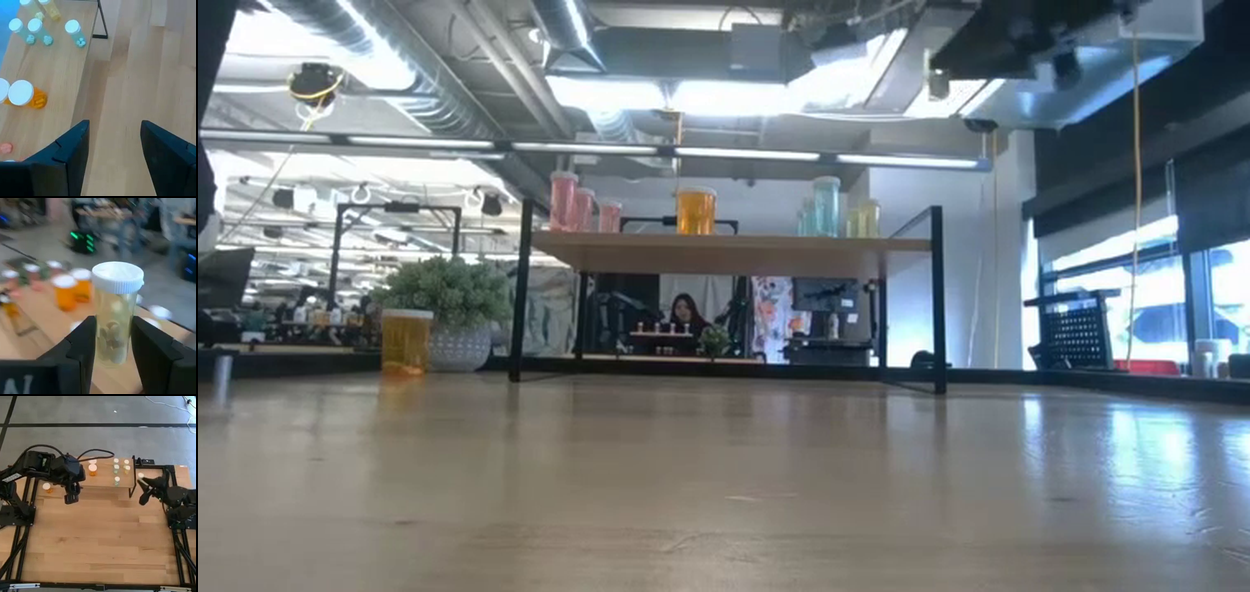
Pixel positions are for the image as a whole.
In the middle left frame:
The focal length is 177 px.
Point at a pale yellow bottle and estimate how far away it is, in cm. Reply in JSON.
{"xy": [114, 309], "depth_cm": 9.9}
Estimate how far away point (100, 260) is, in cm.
355.3
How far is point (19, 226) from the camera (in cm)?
593.6
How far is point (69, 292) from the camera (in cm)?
36.7
